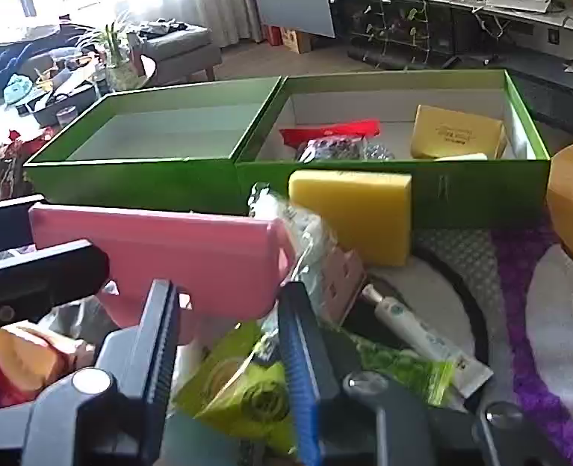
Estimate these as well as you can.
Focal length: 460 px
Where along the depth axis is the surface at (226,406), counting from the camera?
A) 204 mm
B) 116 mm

A) 204 mm

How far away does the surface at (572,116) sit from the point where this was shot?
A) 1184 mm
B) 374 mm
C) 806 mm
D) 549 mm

A) 1184 mm

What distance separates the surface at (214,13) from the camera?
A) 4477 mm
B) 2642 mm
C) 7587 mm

B) 2642 mm

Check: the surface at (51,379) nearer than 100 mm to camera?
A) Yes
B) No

B) No

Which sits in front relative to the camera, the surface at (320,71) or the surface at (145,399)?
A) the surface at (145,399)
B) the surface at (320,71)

A) the surface at (145,399)

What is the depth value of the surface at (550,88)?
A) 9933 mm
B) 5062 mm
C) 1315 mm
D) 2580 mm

C) 1315 mm

